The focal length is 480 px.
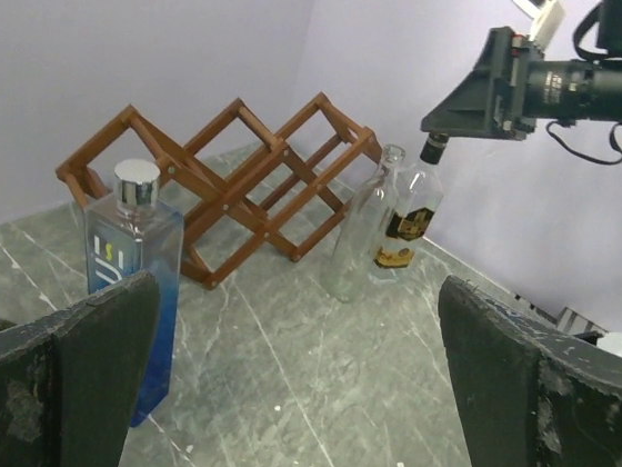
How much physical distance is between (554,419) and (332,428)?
0.543 meters

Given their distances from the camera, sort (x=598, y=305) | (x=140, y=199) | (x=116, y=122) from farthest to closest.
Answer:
(x=598, y=305) > (x=116, y=122) > (x=140, y=199)

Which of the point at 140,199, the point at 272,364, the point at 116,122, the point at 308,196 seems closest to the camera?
the point at 140,199

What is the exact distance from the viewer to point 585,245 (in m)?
0.808

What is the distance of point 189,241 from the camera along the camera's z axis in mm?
614

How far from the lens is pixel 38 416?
3.31 inches

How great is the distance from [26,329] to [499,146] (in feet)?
2.814

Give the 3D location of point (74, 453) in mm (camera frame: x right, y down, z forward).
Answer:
(-47, 44, 97)

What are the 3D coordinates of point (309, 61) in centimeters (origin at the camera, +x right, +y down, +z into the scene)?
(-0.3, -37.1, 103.1)

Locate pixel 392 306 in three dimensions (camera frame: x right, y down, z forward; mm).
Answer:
(131, 116, 770)

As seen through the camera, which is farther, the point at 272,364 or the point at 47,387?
the point at 272,364

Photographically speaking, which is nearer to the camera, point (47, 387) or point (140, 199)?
point (47, 387)

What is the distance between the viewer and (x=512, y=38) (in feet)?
1.468

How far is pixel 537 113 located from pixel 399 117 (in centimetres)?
48.9

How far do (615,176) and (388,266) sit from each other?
383 millimetres

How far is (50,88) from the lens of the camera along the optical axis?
661mm

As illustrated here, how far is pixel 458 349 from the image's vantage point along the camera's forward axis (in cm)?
12.9

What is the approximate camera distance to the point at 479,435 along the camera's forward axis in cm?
11.3

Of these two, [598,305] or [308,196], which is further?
[598,305]

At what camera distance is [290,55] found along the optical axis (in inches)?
39.60

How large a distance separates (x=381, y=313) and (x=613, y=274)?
40.7cm

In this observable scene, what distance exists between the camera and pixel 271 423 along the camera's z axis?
569 millimetres
